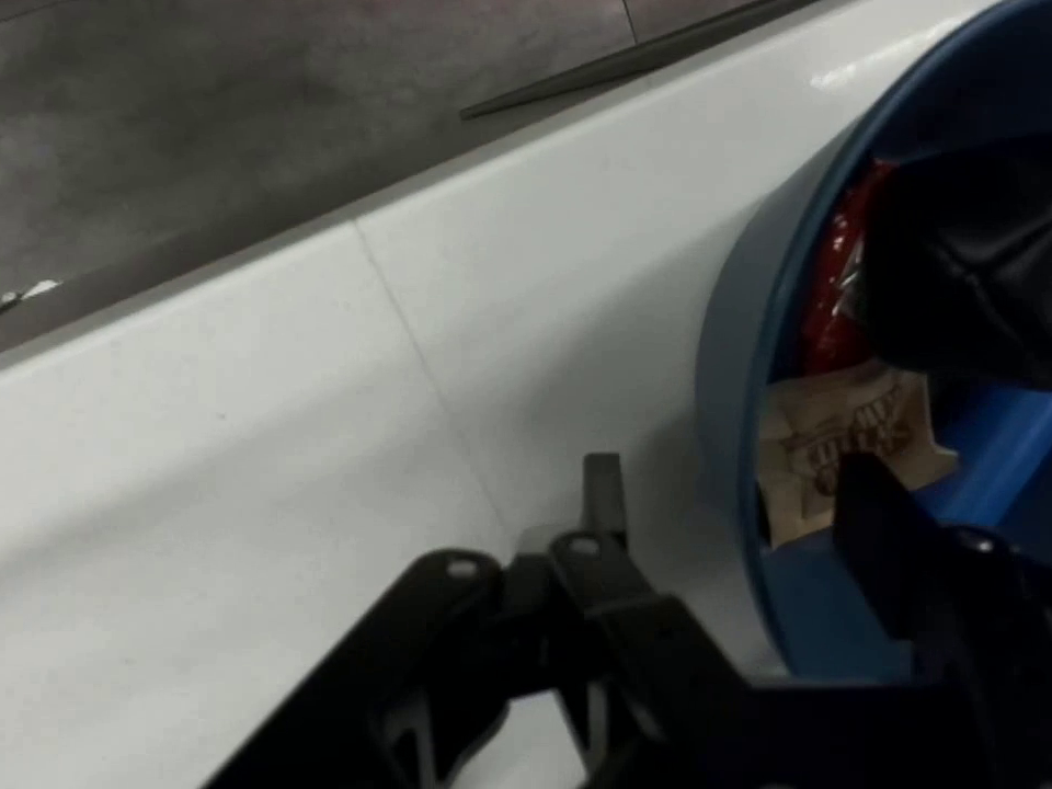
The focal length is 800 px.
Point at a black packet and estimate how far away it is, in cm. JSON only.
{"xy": [990, 258], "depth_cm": 16.8}
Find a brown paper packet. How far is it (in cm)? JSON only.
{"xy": [831, 432], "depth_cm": 21.3}
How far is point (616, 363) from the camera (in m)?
0.201
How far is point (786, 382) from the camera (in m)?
0.208
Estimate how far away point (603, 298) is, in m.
0.196
